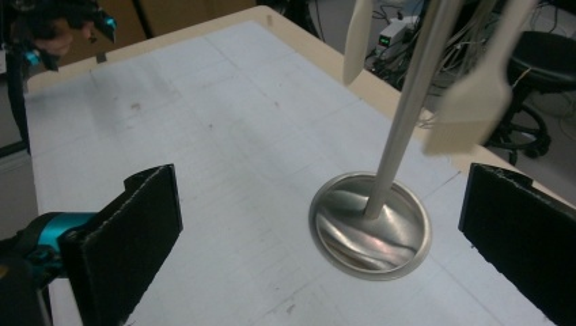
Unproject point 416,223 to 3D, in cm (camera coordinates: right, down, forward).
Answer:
(15.5, 7.4, 35.5)

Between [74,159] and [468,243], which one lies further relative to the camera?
[74,159]

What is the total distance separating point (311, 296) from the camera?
0.311 metres

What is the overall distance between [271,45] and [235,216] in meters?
0.426

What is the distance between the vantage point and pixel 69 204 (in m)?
0.396

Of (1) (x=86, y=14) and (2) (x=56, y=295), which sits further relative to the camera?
(1) (x=86, y=14)

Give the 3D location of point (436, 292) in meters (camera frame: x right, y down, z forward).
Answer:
(0.156, 0.137, 0.309)

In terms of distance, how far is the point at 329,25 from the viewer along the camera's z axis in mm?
2063

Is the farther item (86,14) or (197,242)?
(86,14)

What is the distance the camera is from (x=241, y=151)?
1.470ft

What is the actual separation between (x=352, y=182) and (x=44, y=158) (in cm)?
46.8

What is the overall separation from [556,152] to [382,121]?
4.118 feet

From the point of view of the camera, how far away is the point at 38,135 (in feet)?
1.598

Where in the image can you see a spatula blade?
[469,112]

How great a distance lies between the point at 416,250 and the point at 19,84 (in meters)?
0.690

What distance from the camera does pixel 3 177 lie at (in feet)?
4.049

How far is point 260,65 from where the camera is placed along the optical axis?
59.7 centimetres

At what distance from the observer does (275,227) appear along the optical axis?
1.194ft
